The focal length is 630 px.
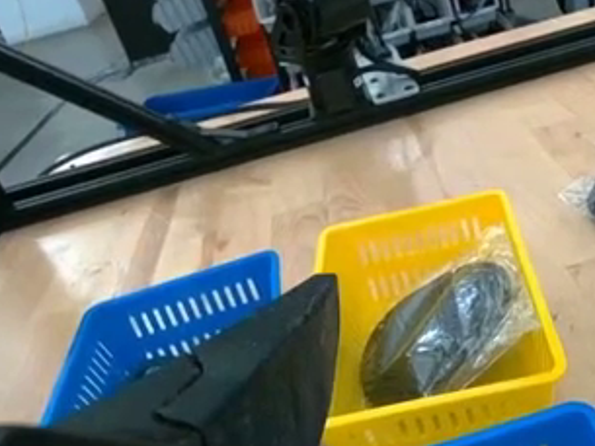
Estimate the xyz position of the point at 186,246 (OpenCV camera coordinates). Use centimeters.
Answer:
(-8.8, 1.9, 55.0)

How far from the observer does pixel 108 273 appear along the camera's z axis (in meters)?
0.55

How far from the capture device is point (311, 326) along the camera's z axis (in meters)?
0.09

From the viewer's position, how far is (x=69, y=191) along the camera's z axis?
0.69 metres

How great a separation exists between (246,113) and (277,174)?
174 mm

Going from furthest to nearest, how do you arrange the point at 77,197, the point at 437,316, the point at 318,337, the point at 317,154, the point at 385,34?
the point at 385,34 → the point at 77,197 → the point at 317,154 → the point at 437,316 → the point at 318,337

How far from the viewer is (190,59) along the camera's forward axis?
2.85m

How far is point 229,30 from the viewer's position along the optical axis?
2693 mm

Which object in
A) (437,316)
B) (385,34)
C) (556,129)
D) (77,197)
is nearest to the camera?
(437,316)

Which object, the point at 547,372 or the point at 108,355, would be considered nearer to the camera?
the point at 547,372

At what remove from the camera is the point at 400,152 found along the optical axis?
1.876 feet

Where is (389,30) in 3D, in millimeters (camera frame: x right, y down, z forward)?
(322, -681, 2184)

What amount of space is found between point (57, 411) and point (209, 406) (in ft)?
0.94

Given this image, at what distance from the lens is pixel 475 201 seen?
0.36 meters

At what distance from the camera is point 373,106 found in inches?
25.23

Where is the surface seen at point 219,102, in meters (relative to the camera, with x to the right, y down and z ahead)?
(-0.283, -0.459, 2.479)

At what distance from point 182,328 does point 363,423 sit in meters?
0.17

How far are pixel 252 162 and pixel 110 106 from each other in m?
0.14

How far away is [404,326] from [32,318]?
32.3cm

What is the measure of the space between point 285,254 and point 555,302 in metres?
0.21

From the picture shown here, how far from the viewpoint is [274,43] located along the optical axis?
0.63 metres

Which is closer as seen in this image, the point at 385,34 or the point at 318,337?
the point at 318,337

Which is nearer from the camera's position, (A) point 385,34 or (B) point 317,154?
(B) point 317,154
